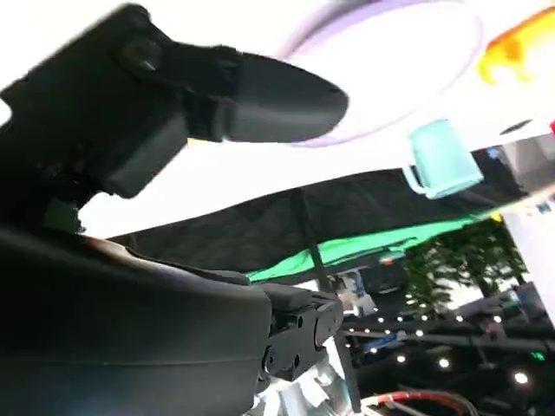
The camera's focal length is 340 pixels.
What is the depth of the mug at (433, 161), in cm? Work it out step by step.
Actual size ≈ 9.3 cm
Edge pixels: (405, 176), (466, 146)
Apparent size = √((466 − 405)² + (176 − 146)²) = 68 px
Distance = focal length × actual size ÷ apparent size = 340 × 9.3 ÷ 68 = 46.5 cm
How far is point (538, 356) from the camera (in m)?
3.969
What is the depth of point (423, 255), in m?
3.825
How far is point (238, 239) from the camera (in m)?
0.880
